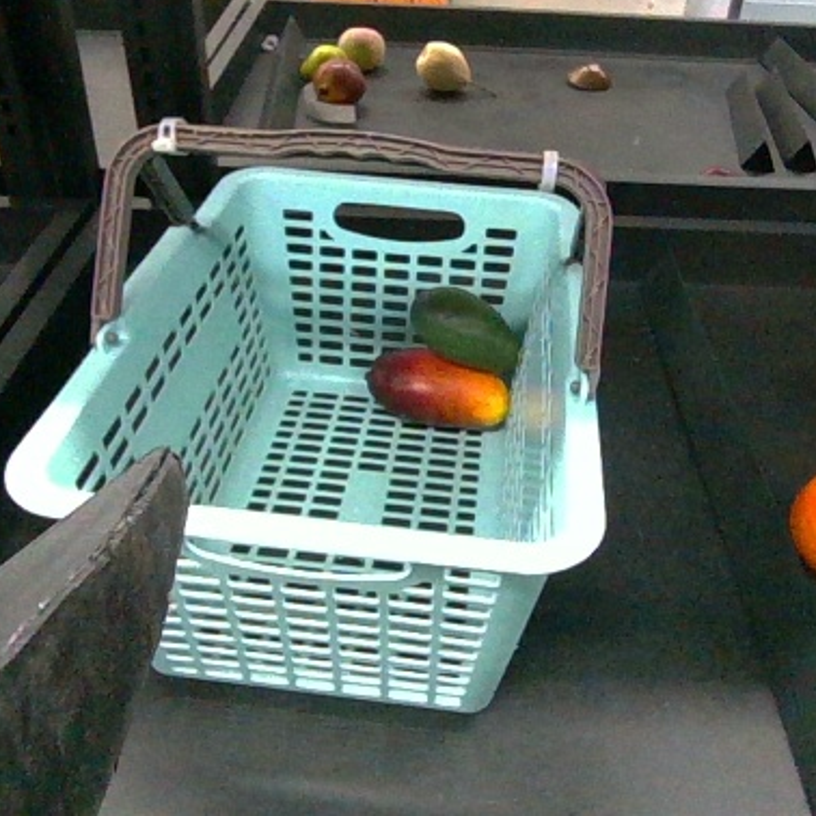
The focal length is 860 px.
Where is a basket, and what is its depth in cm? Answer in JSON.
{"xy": [370, 555], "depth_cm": 38.0}
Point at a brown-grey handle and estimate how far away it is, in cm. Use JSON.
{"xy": [182, 137], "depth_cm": 48.2}
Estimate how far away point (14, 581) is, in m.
0.08
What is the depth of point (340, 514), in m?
0.64
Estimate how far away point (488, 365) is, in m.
0.70
